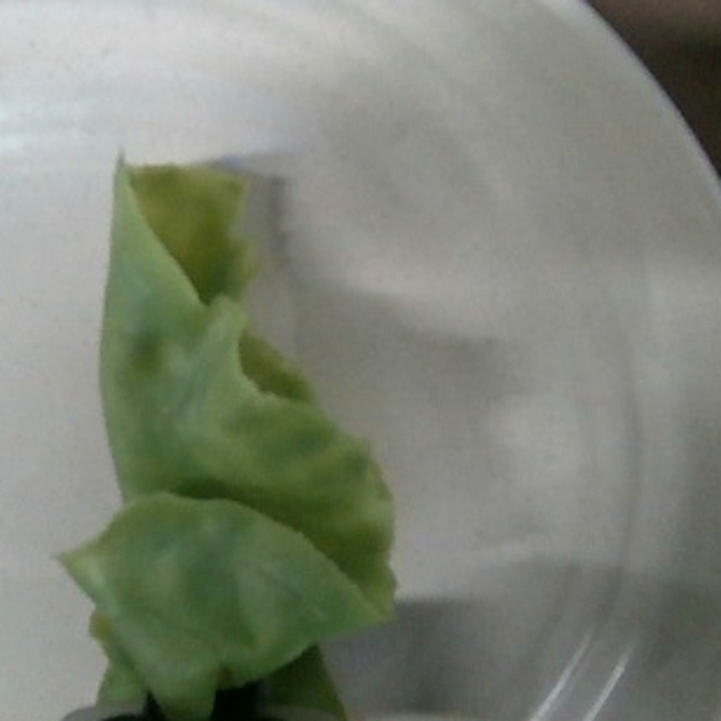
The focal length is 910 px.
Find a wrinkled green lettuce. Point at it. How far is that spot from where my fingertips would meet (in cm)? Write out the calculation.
Where the fingertips would meet: at (214, 697), depth ≈ 16.4 cm
Wrinkled green lettuce: at (242, 555), depth ≈ 12.0 cm
Ahead = object depth − fingertip depth = 12.0 − 16.4 = -4.4 cm
Right of the fingertips ≈ 0.6 cm
Down from the fingertips ≈ -3.6 cm
Total distance = √(ahead² + right² + down²) = √((-4.4)² + 0.6² + (-3.6)²) = 5.7 cm
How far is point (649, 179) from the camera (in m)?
0.12
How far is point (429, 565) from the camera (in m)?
0.15
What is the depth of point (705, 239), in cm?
11.7
